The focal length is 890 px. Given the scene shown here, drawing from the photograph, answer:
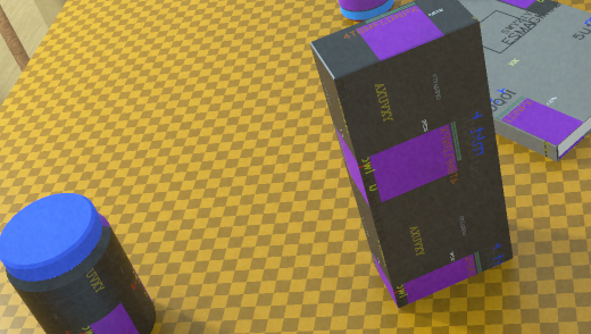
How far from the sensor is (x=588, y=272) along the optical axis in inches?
22.28

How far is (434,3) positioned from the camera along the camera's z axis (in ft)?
1.599

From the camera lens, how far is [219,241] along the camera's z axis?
2.207 feet

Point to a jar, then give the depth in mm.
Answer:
(76, 281), 550 mm

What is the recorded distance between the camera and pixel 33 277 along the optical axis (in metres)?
0.545

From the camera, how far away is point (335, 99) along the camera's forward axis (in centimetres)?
48.1

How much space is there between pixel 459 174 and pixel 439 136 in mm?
35

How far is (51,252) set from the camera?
0.543 m

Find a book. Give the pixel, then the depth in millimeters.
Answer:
(555, 64), 702 millimeters

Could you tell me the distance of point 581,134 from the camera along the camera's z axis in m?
0.654

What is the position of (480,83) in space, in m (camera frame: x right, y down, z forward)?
(0.103, -0.046, 0.491)

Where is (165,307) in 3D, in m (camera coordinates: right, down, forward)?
(-0.092, 0.100, 0.637)

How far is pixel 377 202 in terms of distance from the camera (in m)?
0.521

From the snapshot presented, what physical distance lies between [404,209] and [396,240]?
24 millimetres

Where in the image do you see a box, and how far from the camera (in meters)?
(418,142), 0.503 meters
